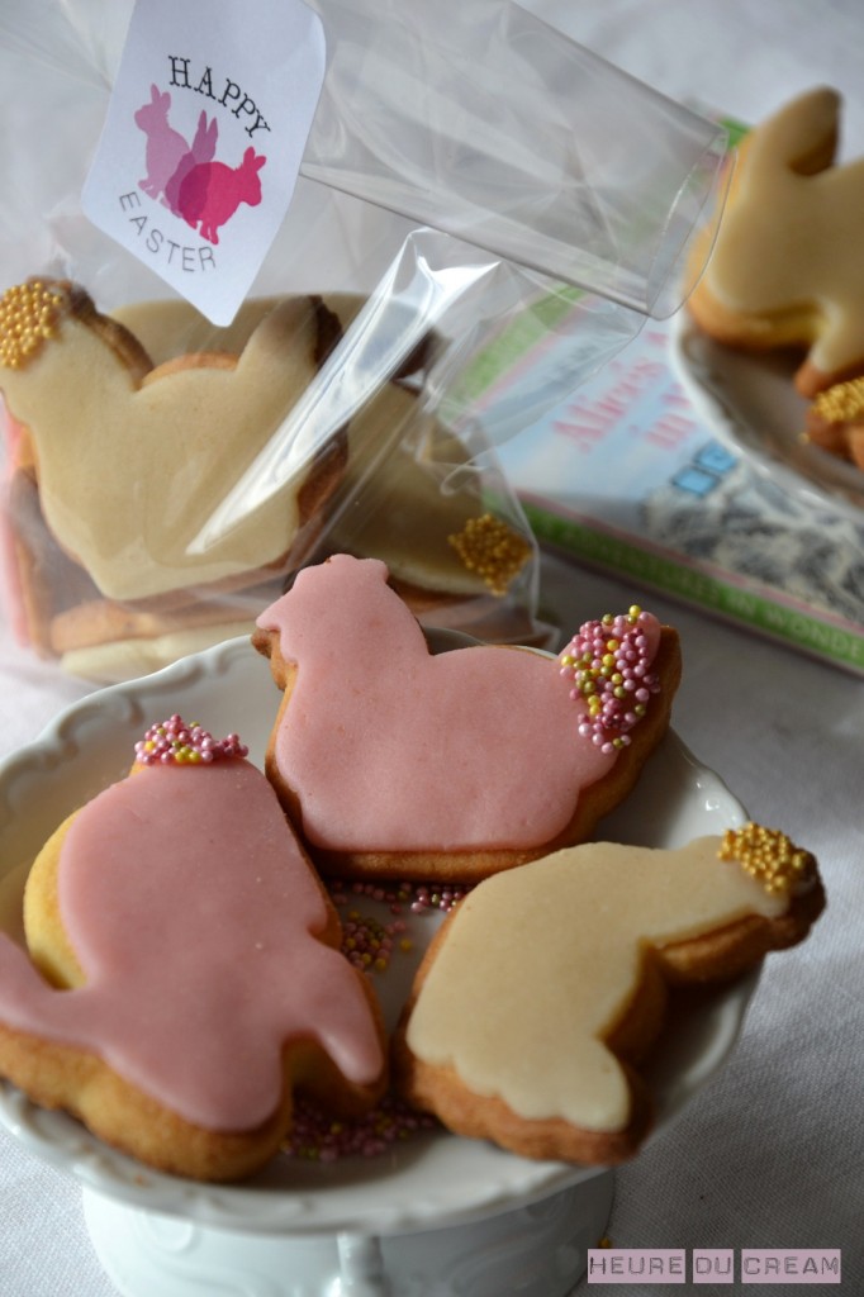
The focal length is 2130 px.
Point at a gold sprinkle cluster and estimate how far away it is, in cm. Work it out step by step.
Pixel: (769, 858)
Edge pixels: (724, 834), (810, 880)
Apparent size = sqrt((810 - 724)^2 + (880 - 834)^2) = 98 px
Physical size ≈ 1.7 cm
Distance = focal length * physical size / apparent size = 2130 * 1.7 / 98 = 36.9 cm
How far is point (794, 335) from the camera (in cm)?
50.6
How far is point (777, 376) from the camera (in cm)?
51.3
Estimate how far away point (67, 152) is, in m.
0.539
